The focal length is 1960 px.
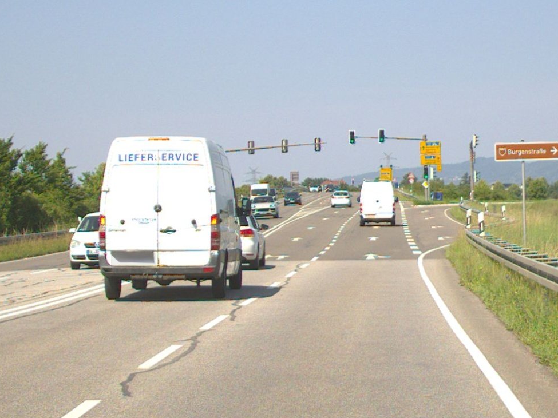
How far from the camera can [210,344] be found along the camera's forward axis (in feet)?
69.4

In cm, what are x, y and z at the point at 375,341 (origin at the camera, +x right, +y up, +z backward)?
(106, -145, -2166)

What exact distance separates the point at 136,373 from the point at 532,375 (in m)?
3.59

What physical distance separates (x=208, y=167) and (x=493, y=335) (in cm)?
911

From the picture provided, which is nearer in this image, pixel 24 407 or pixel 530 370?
pixel 24 407

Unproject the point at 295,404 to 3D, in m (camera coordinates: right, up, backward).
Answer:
(0.13, -1.49, -14.99)

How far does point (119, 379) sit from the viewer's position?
56.1 ft

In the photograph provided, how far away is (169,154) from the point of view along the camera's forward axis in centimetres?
3059

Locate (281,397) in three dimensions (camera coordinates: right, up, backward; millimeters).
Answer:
(21, -1482, -15509)

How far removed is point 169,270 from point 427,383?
46.7 ft

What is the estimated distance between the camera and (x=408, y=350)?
66.6 feet

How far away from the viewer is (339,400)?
15302 mm

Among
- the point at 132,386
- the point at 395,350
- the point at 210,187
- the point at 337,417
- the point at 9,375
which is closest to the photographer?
the point at 337,417

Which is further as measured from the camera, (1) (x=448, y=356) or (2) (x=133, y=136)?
(2) (x=133, y=136)

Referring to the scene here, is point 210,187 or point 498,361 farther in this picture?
point 210,187

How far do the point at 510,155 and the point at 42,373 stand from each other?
26340 millimetres

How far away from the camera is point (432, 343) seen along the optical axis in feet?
69.5

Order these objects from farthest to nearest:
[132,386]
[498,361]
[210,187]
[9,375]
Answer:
[210,187], [498,361], [9,375], [132,386]

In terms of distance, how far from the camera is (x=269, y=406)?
1478 centimetres

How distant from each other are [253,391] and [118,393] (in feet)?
3.60

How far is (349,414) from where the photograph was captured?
46.9ft

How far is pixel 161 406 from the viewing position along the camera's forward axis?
14907 millimetres

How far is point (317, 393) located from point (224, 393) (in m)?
0.76
